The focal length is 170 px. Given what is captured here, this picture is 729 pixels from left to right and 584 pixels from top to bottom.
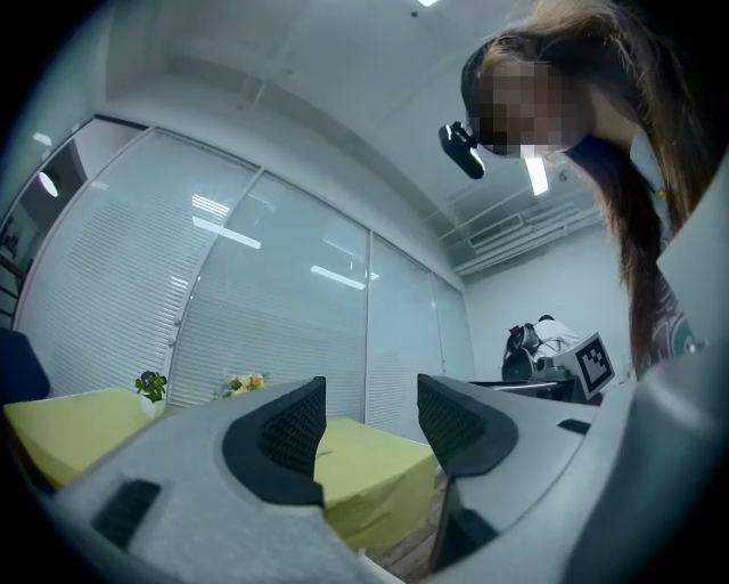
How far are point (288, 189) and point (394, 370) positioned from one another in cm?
164.4

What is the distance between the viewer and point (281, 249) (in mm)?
999

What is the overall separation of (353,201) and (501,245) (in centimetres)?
231.7

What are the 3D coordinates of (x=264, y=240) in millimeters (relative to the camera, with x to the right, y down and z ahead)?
(-642, -325, 938)

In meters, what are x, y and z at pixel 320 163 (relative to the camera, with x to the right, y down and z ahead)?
(-0.498, -1.320, 1.481)

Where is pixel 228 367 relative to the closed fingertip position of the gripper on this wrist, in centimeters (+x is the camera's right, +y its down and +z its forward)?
(-66.7, 29.7, 52.4)

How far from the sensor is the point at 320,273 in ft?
3.732

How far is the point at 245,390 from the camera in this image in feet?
1.937

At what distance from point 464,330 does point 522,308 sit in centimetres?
100.3

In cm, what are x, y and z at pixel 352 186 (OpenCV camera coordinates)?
(-18.4, -115.9, 169.6)

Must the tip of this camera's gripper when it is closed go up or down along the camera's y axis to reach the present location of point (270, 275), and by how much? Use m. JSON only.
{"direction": "up", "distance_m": 0.154}

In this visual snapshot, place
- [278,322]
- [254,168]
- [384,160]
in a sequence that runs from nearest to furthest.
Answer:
[278,322] < [254,168] < [384,160]

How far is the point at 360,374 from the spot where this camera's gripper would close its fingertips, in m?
1.098

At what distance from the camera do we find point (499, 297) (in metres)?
2.470

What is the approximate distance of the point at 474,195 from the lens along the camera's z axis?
215.6cm

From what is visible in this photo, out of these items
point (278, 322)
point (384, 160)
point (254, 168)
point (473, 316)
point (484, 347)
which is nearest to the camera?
point (278, 322)

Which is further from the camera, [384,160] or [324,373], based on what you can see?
[384,160]

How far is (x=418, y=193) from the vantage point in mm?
2404

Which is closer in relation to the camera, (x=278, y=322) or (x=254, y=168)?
(x=278, y=322)

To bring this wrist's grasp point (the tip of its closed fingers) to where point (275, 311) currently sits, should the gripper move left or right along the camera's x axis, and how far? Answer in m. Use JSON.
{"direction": "left", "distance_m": 0.523}

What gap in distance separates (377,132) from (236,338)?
236.8 centimetres

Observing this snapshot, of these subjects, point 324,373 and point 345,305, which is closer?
point 324,373

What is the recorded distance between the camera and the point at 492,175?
182.3 centimetres

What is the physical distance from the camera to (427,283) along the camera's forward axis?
207.8 centimetres

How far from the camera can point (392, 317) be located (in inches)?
57.21

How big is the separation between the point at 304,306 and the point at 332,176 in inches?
53.87

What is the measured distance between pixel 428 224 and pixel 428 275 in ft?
3.786
